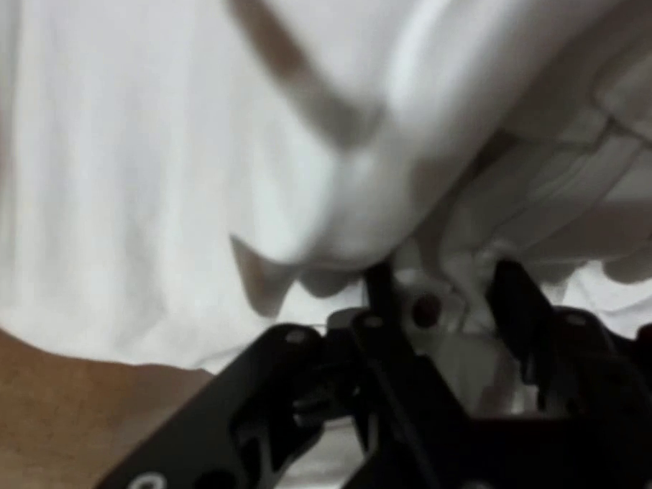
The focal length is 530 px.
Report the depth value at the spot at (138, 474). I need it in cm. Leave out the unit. 8.2
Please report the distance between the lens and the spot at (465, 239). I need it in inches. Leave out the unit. 5.9
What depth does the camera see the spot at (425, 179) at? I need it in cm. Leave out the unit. 13.4
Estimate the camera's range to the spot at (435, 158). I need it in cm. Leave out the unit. 13.1
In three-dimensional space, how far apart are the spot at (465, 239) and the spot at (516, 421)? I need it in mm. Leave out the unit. 67
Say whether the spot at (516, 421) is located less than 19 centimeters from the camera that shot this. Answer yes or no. Yes.
